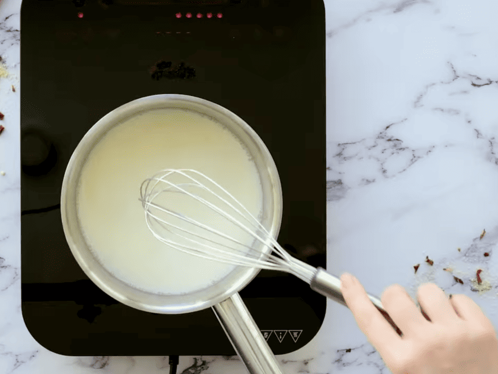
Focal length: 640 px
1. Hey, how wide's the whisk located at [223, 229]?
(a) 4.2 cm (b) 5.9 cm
b
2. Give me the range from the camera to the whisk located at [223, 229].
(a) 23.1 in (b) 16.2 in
a
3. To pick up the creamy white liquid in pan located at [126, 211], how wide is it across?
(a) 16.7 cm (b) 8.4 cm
a
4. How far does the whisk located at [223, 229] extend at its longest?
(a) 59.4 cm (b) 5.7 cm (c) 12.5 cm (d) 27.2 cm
d
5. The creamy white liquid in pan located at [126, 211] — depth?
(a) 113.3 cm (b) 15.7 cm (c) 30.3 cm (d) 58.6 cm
d
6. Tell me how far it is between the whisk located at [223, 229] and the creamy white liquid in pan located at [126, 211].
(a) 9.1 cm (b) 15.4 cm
a
